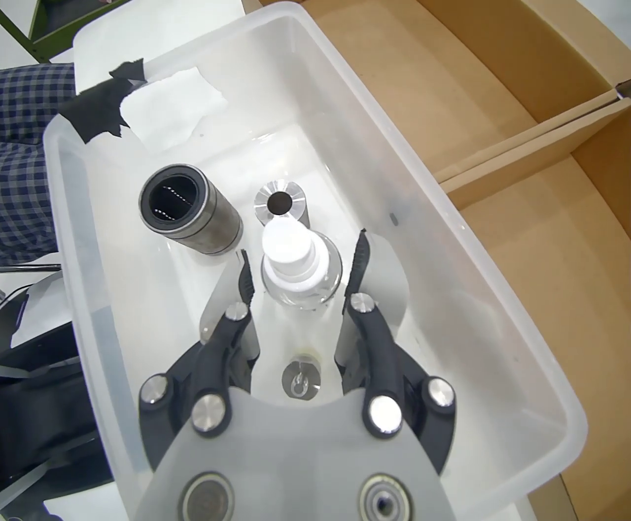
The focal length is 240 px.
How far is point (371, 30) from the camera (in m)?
0.256
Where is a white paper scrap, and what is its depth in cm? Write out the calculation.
Position in the image: (168, 110)
Edges: (153, 82), (192, 131)
Span in the image = √((192 - 153)² + (131 - 82)²) = 63 px
Real span ≈ 4.5 cm
Distance from the camera = focal length · real span / span in the image = 240 · 4.5 / 63 = 17.1 cm
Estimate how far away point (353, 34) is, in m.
0.257
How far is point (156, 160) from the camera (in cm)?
20.9
